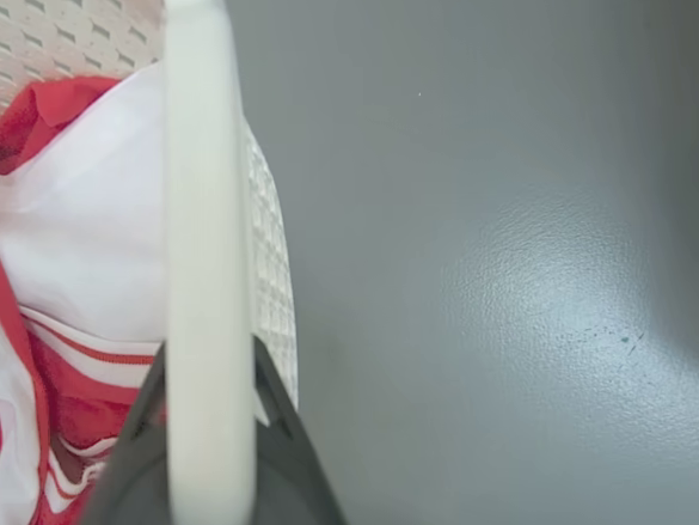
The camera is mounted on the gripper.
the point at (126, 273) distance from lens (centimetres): 16
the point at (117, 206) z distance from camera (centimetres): 16
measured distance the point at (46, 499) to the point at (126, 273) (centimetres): 7
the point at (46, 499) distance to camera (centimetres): 16
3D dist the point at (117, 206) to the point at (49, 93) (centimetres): 4
